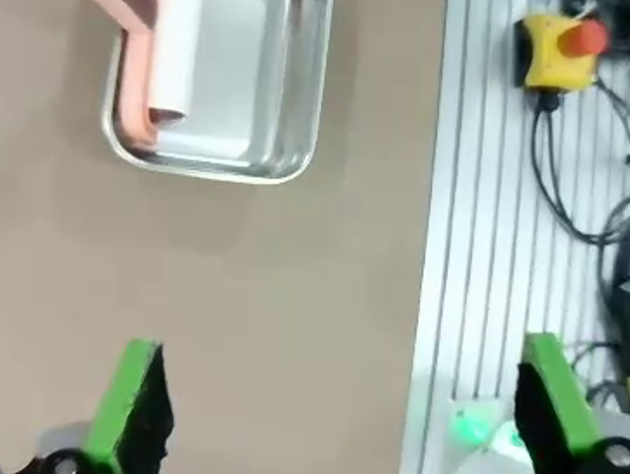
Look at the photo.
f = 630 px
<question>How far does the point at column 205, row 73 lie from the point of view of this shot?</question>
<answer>15.9 inches</answer>
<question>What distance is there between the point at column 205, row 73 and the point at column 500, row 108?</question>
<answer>15.4 inches</answer>
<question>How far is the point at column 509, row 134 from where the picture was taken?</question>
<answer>26.8 inches</answer>
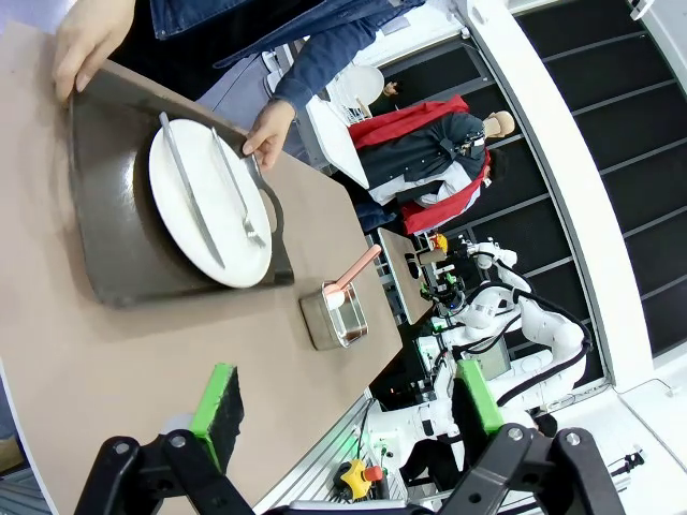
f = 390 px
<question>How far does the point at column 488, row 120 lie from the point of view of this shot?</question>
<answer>78.9 inches</answer>
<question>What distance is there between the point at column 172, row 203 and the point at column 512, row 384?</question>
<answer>36.6 inches</answer>
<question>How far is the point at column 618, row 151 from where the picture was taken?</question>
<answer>148.3 inches</answer>
